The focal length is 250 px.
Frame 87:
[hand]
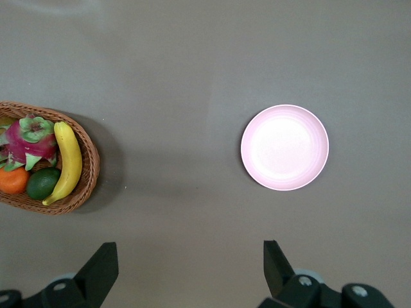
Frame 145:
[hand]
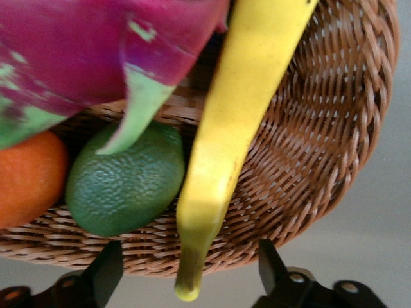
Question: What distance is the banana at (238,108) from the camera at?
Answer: Approx. 12.9 cm

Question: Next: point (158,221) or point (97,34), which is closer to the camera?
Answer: Point (97,34)

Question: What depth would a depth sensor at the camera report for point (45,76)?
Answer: Approx. 8.5 cm

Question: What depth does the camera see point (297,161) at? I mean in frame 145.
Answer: Approx. 16.6 cm

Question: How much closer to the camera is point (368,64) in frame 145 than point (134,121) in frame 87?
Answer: 49.2 cm

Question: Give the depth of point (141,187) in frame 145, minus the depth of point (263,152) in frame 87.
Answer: -44.2 cm

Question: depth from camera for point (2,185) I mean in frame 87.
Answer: Approx. 56.8 cm

